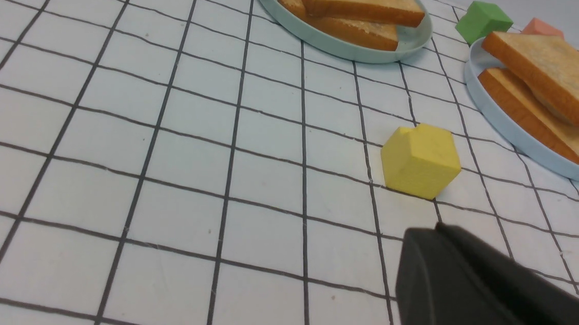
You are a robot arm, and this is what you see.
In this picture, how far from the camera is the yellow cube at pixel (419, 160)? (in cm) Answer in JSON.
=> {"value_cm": 28.7}
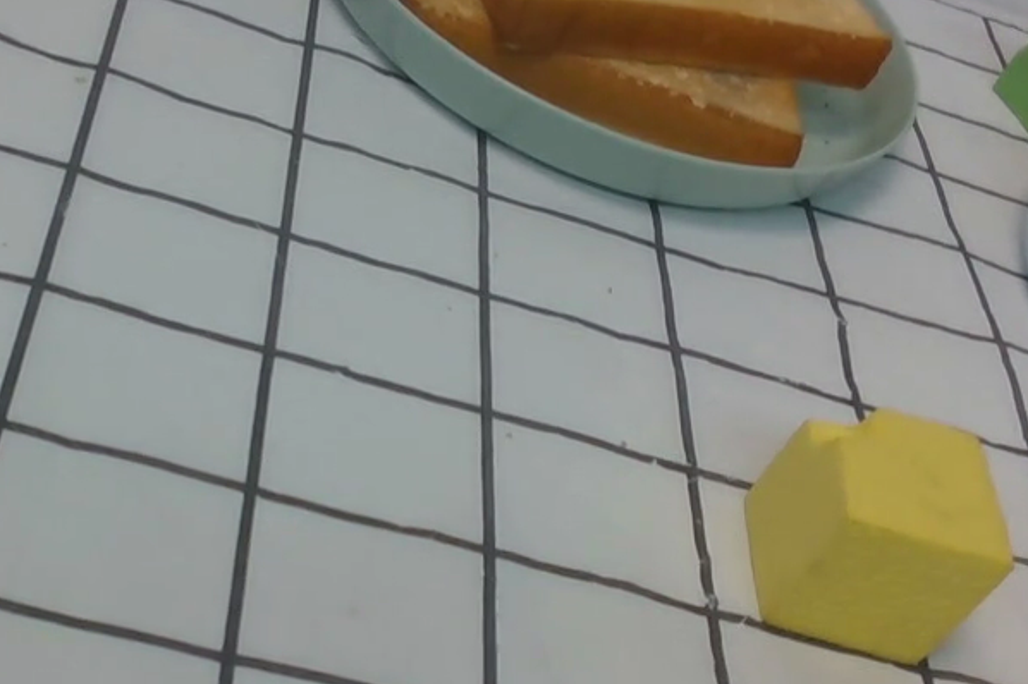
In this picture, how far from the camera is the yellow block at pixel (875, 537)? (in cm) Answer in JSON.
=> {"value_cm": 28.8}
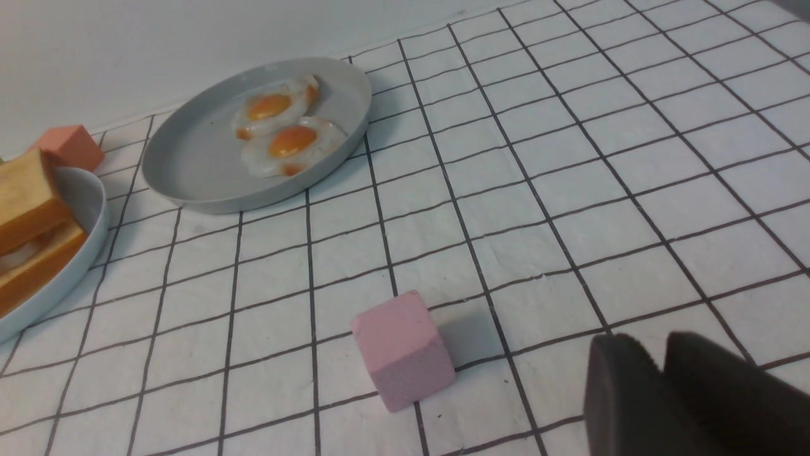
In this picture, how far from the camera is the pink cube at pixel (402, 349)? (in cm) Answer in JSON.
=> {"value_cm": 24.4}
